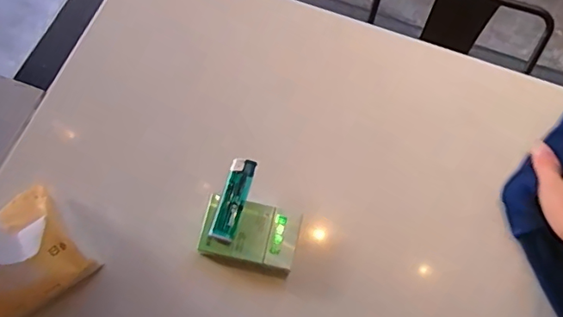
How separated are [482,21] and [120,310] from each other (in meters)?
0.869

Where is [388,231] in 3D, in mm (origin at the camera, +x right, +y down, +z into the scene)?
(116, 78, 543)

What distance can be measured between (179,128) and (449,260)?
0.316 metres

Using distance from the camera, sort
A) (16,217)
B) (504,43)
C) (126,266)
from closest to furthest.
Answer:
1. (16,217)
2. (126,266)
3. (504,43)

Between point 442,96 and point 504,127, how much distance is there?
0.072m

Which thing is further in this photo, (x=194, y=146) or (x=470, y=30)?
(x=470, y=30)

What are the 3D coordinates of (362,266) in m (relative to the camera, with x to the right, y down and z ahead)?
(0.087, 0.115, 0.537)

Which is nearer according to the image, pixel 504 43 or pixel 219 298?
pixel 219 298

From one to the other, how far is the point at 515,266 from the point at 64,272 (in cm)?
42.8

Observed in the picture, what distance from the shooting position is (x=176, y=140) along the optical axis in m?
0.536

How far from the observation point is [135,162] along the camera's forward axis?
520 mm

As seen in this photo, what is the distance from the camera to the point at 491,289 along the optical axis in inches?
19.87

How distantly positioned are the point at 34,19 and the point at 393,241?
205.2 centimetres

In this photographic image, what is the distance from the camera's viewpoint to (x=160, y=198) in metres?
0.524

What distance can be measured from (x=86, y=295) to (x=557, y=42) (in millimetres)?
2420

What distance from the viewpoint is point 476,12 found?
0.996m

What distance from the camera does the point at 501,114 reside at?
1.788 feet

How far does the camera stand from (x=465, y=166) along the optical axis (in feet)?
1.775

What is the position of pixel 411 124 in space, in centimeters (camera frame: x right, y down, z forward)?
(14.5, -3.8, 56.1)

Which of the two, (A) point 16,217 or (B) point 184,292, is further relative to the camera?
(B) point 184,292

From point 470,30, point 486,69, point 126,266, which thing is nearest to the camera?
point 126,266

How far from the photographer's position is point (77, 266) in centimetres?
45.1

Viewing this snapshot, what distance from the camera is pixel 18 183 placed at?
0.493 m
